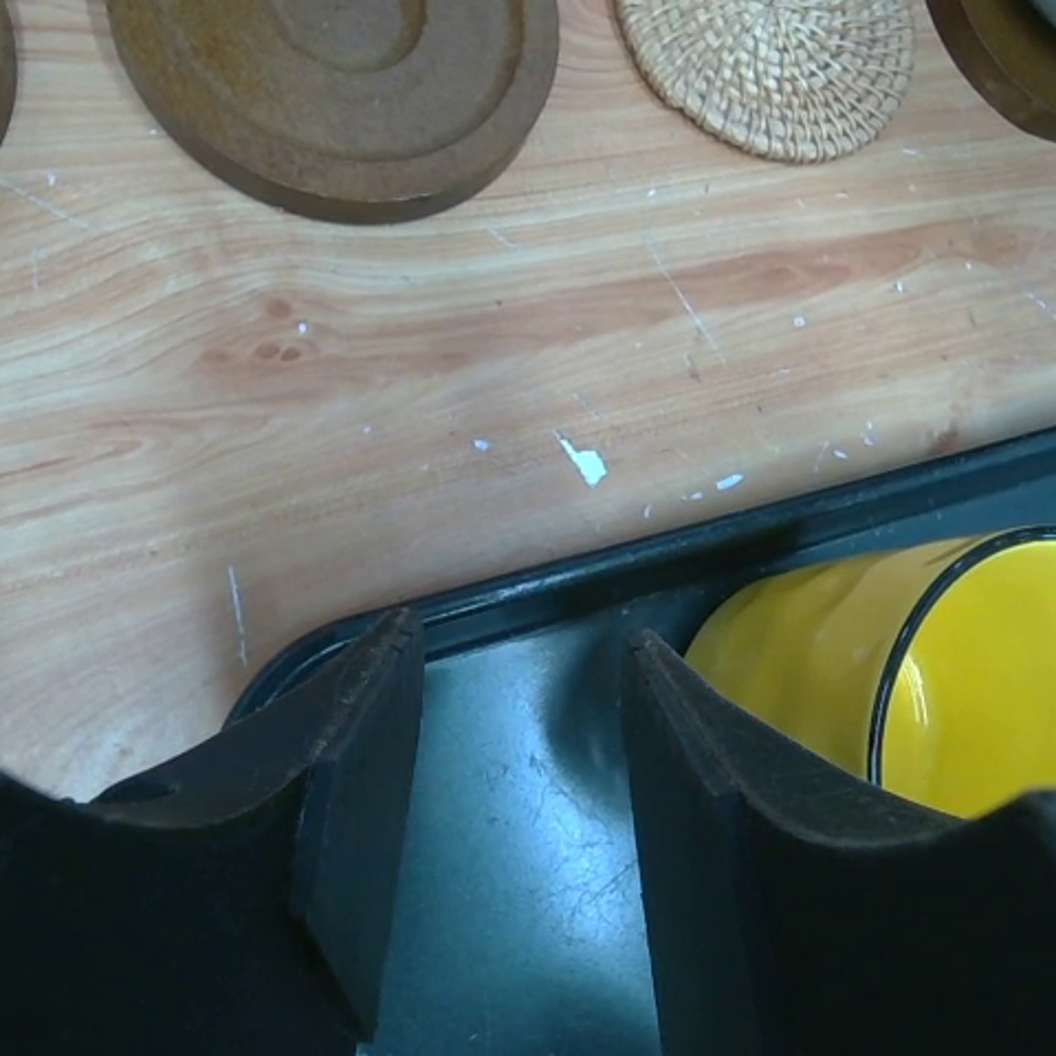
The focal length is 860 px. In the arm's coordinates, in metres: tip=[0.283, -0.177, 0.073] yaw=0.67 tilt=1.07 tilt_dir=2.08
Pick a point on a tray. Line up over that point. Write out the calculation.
Tray: pixel (518, 955)
Going straight down, the gripper lands at: (452, 653)
Error right in the image ≈ 0.020 m
Error up in the image ≈ -0.071 m
Image right, in the arm's axes = (cos(yaw), sin(yaw)) = (cos(0.67), sin(0.67)) = (0.784, 0.621)
Image up, in the arm's axes = (-sin(yaw), cos(yaw)) = (-0.621, 0.784)
Move = error right × image right + error up × image up = 0.020 × (0.784, 0.621) + (-0.071) × (-0.621, 0.784) = (0.060, -0.043) m
Target = tip + move = (0.283, -0.177) + (0.060, -0.043) = (0.343, -0.220) m
Distance to move = √(0.060² + (-0.043)²) = 0.074 m
Lined up before moving (within 0.02 m)? 0.074 ≥ 0.02, so no
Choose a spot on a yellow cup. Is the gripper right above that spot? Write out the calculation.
Yellow cup: pixel (966, 672)
Going straight down, the gripper lands at: (452, 653)
Error right in the image ≈ 0.130 m
Error up in the image ≈ -0.001 m
Image right, in the arm's axes = (cos(yaw), sin(yaw)) = (cos(0.67), sin(0.67)) = (0.784, 0.621)
Image up, in the arm's axes = (-sin(yaw), cos(yaw)) = (-0.621, 0.784)
Move = error right × image right + error up × image up = 0.130 × (0.784, 0.621) + (-0.001) × (-0.621, 0.784) = (0.103, 0.080) m
Target = tip + move = (0.283, -0.177) + (0.103, 0.080) = (0.386, -0.097) m
Distance to move = √(0.103² + 0.080²) = 0.130 m
Lined up (within 0.02 m)? 0.130 ≥ 0.02, so no
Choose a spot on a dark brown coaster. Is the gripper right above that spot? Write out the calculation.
Dark brown coaster: pixel (357, 111)
Going straight down, the gripper lands at: (452, 653)
Error right in the image ≈ -0.032 m
Error up in the image ≈ 0.127 m
Image right, in the arm's axes = (cos(yaw), sin(yaw)) = (cos(0.67), sin(0.67)) = (0.784, 0.621)
Image up, in the arm's axes = (-sin(yaw), cos(yaw)) = (-0.621, 0.784)
Move = error right × image right + error up × image up = -0.032 × (0.784, 0.621) + 0.127 × (-0.621, 0.784) = (-0.104, 0.080) m
Target = tip + move = (0.283, -0.177) + (-0.104, 0.080) = (0.179, -0.097) m
Distance to move = √((-0.104)² + 0.080²) = 0.131 m
Lined up (within 0.02 m)? 0.131 ≥ 0.02, so no
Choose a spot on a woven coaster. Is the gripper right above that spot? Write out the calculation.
Woven coaster: pixel (786, 78)
Going straight down, the gripper lands at: (452, 653)
Error right in the image ≈ 0.089 m
Error up in the image ≈ 0.169 m
Image right, in the arm's axes = (cos(yaw), sin(yaw)) = (cos(0.67), sin(0.67)) = (0.784, 0.621)
Image up, in the arm's axes = (-sin(yaw), cos(yaw)) = (-0.621, 0.784)
Move = error right × image right + error up × image up = 0.089 × (0.784, 0.621) + 0.169 × (-0.621, 0.784) = (-0.035, 0.188) m
Target = tip + move = (0.283, -0.177) + (-0.035, 0.188) = (0.248, 0.011) m
Distance to move = √((-0.035)² + 0.188²) = 0.191 m
Lined up (within 0.02 m)? 0.191 ≥ 0.02, so no
